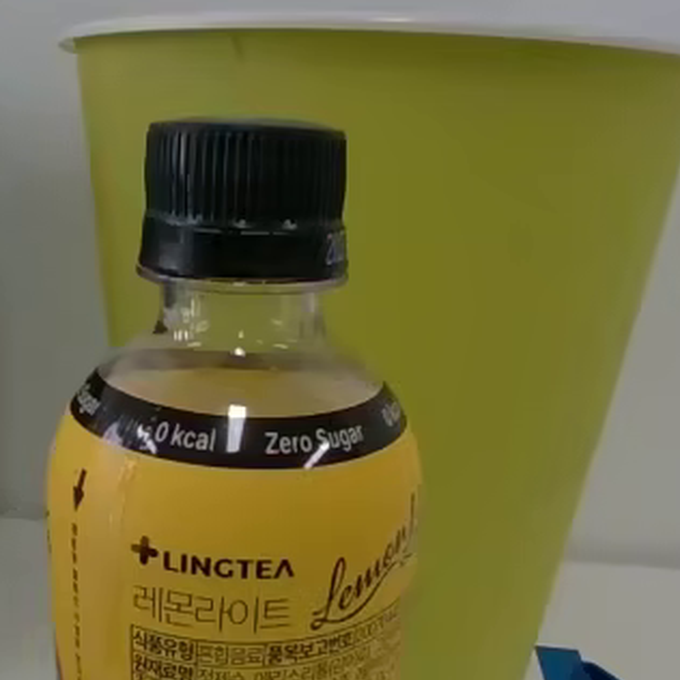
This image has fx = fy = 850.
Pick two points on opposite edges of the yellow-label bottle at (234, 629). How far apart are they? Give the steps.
Physical span: about 5.4 cm
Edge pixels: (57, 629), (401, 629)
Span in the image = 401 - 57 = 344 px
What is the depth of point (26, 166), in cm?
38.6
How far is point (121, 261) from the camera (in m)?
0.252
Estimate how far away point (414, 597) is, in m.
0.256
